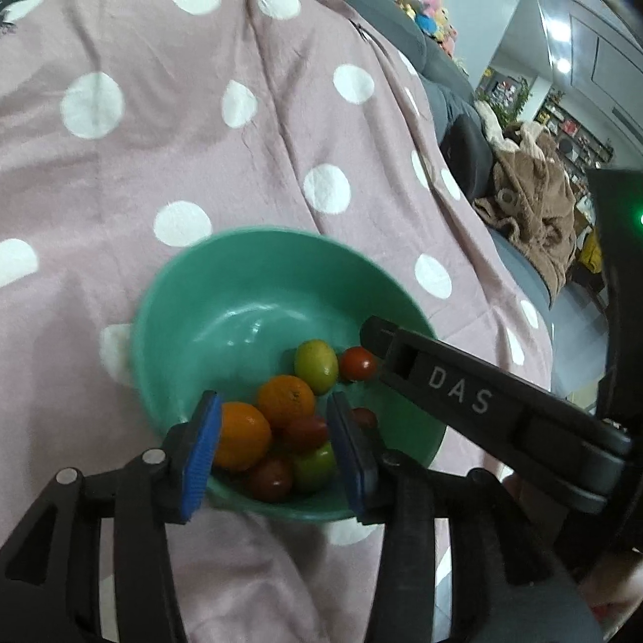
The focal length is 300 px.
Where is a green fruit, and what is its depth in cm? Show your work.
Location: (314, 360)
Edge pixels: (298, 347), (335, 382)
Apparent span = √((335 - 298)² + (382 - 347)²) = 51 px
Real span ≈ 3.8 cm
Distance = focal length × real span / apparent span = 300 × 3.8 / 51 = 22.4 cm
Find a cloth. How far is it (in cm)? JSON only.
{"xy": [55, 159], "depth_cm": 19.7}
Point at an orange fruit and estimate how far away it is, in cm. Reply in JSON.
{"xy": [245, 436], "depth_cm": 16.8}
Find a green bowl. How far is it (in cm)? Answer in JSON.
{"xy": [223, 320], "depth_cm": 24.3}
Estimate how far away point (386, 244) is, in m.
0.379
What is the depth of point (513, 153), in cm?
74.4
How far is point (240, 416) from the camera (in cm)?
17.4
